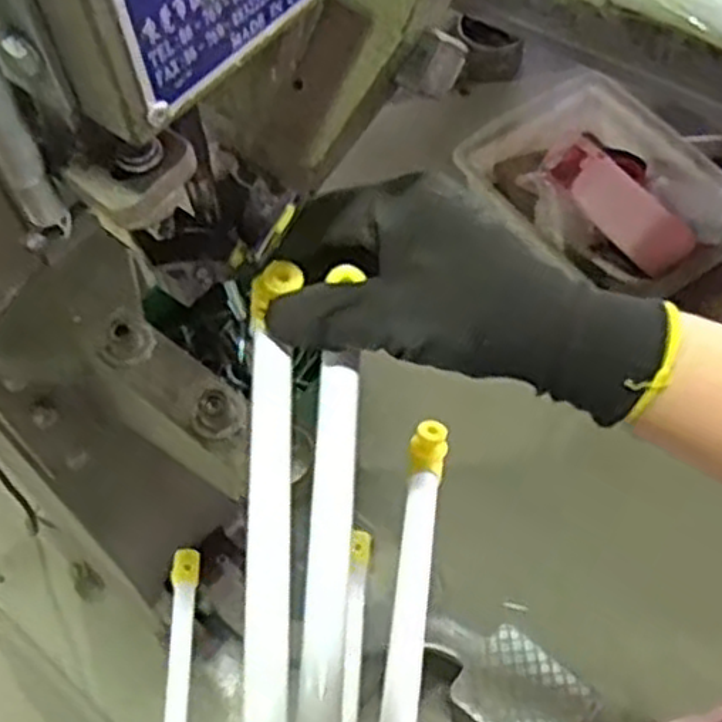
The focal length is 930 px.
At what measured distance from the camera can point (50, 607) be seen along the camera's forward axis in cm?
131.8

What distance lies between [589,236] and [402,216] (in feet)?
4.400

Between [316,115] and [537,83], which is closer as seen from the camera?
[316,115]

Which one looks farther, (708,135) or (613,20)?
(708,135)

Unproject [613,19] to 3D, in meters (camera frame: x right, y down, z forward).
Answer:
(0.243, -0.330, 0.895)

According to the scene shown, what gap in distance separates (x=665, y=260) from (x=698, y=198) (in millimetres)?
148

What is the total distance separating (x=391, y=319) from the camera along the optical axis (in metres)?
0.344

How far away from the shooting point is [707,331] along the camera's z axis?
35.5 centimetres

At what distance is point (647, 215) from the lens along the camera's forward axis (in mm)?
1570

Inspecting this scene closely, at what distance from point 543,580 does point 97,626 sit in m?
0.650

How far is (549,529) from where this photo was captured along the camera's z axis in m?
1.400

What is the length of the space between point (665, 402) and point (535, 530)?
3.576 feet

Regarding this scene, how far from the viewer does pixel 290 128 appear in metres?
0.313

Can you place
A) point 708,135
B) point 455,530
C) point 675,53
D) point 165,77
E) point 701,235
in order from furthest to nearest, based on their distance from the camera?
point 708,135 → point 701,235 → point 455,530 → point 675,53 → point 165,77

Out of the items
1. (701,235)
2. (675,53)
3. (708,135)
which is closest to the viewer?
(675,53)

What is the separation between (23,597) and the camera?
1.336m

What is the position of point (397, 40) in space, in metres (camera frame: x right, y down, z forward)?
(0.011, -0.099, 0.285)

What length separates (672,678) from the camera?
140.2 centimetres

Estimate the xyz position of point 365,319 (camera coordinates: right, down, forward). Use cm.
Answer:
(0.2, -1.6, 34.7)

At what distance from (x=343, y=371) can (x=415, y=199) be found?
77 millimetres

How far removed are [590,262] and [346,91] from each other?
1.400m

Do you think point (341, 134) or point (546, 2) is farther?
point (546, 2)

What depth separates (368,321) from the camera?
0.347 m
